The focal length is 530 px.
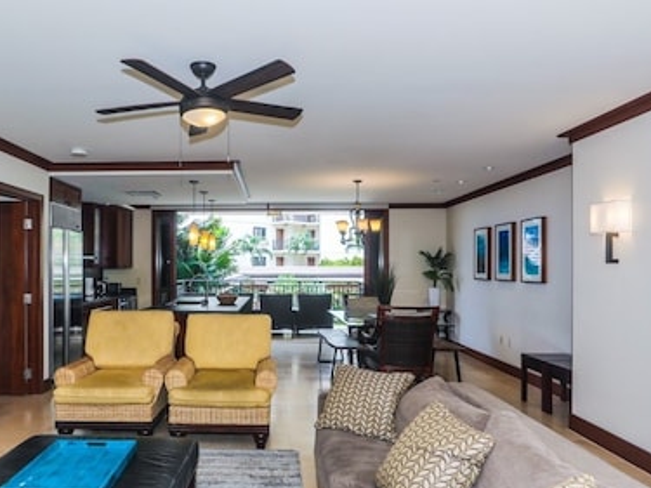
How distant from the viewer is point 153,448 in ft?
8.68

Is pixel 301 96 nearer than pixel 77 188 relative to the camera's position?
Yes

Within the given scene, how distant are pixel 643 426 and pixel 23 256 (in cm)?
557

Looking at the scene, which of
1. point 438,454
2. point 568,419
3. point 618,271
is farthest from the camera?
point 568,419

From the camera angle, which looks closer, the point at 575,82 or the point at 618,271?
the point at 575,82

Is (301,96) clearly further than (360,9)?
Yes

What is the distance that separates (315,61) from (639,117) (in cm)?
247

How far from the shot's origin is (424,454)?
2.12m

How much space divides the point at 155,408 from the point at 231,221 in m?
9.55

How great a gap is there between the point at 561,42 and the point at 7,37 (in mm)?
2802

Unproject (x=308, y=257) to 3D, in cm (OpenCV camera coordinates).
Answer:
(-58, 42, 1571)

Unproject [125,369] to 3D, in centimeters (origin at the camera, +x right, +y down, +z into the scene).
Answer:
(-172, 108, 436)

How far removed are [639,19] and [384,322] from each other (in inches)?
130

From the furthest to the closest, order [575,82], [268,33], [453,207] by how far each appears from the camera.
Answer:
[453,207] > [575,82] > [268,33]

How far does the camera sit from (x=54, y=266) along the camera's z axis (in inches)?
219

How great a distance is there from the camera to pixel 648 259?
13.1ft

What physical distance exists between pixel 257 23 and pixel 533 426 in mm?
2135

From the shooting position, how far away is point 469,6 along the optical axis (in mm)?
2479

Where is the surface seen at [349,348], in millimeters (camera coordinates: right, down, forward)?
(235, 1136, 5850)

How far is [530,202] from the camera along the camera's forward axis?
22.6 feet

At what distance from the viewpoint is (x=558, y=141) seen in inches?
210

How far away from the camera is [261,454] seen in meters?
3.80

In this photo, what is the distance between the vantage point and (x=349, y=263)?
1476cm
